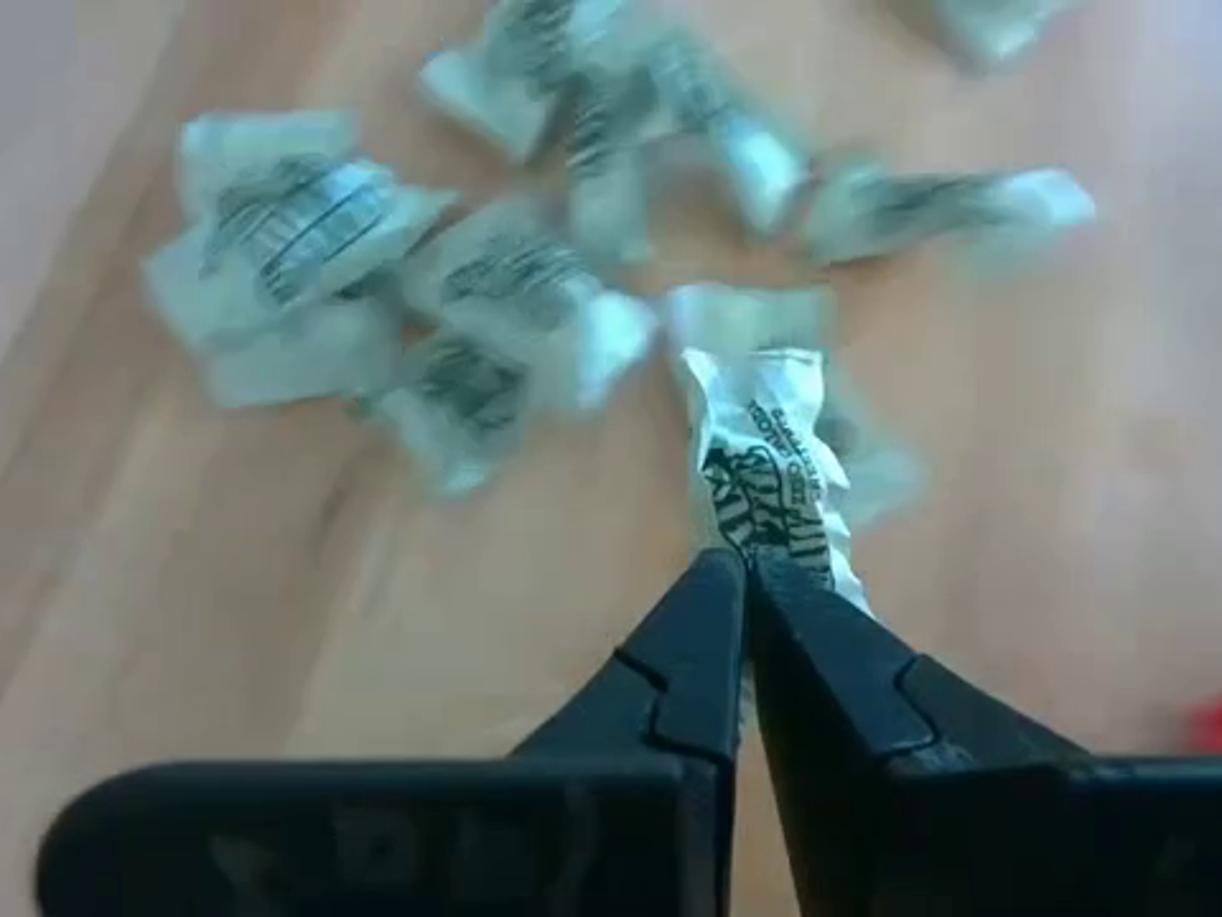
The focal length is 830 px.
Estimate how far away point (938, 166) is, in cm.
18.3
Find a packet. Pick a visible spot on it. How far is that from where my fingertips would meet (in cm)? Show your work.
Where the fingertips would meet: at (764, 597), depth ≈ 10.9 cm
Packet: at (882, 212), depth ≈ 16.2 cm
Forward = object depth - fingertip depth = 16.2 - 10.9 = 5.3 cm
Right of the fingertips ≈ 2.8 cm
Down from the fingertips ≈ -6.6 cm
Distance = √(forward² + right² + down²) = √(5.3² + 2.8² + (-6.6)²) = 8.9 cm
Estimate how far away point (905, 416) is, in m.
0.165
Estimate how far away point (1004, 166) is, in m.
0.186
